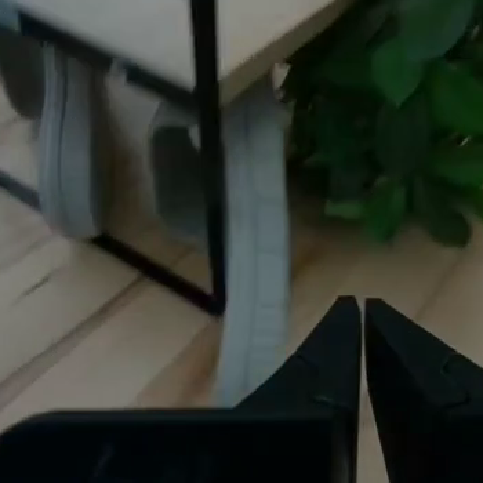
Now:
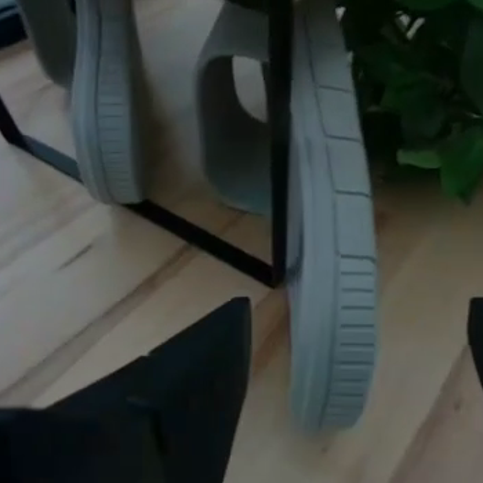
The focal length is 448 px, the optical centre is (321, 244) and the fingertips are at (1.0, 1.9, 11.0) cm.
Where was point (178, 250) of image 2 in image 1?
[132, 280]
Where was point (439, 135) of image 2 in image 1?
[364, 187]
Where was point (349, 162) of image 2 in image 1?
[272, 223]
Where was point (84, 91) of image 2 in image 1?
[49, 143]
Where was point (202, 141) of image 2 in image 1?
[155, 186]
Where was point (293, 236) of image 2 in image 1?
[226, 281]
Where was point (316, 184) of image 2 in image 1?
[242, 243]
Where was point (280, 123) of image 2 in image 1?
[216, 188]
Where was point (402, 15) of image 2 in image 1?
[331, 90]
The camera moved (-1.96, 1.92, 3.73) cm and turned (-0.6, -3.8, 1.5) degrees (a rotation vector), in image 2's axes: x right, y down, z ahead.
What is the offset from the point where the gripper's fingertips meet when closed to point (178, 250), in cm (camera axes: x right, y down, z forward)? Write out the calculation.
Same point in image 1: (132, 280)
Lens distortion: small
Without the rotation = (132, 280) rotated by (0.6, 3.8, -1.5) degrees = (167, 279)
Parallax in y = 279 - 250 = 29 px
Pixels from centre = 279 - 244 = 35 px
Depth = (focal length * move down - pixels from centre * move ahead) / parallax = (448 * 1.92 - 35 * 3.73) / 29 = (860.16 - 130.55) / 29 = 729.61 / 29 = 25.2 cm
Right of the camera = (x - centre x) * depth / focal length = (178 - 321) * 25.2 / 448 = -8.0 cm
Down from the camera = (y - centre y) * depth / focal length = (250 - 244) * 25.2 / 448 = 0.3 cm
Offset = (right, down, depth) - fingertips = (-8.0, 0.3, 25.2) - (1.0, 1.9, 11.0) = (-9.0, -1.6, 14.2) cm
If I closed now, would that point be between the fingertips? no
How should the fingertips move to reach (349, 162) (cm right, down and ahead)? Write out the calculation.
Same point in image 1: (272, 223)
Lens distortion: small
Without the rotation = (272, 223) rotated by (0.6, 3.8, -1.5) degrees = (301, 219)
Parallax in y = 219 - 162 = 57 px
Pixels from centre = 219 - 244 = -25 px
Depth = (focal length * move down - pixels from centre * move ahead) / parallax = (448 * 1.92 - (-25) * 3.73) / 57 = (860.16 - (-93.25)) / 57 = 953.41 / 57 = 16.7 cm
Right of the camera = (x - centre x) * depth / focal length = (349 - 321) * 16.7 / 448 = 1.0 cm
Down from the camera = (y - centre y) * depth / focal length = (162 - 244) * 16.7 / 448 = -3.1 cm
Offset = (right, down, depth) - fingertips = (1.0, -3.1, 16.7) - (1.0, 1.9, 11.0) = (0.0, -5.0, 5.7) cm
If I closed now, would that point be between the fingertips? no
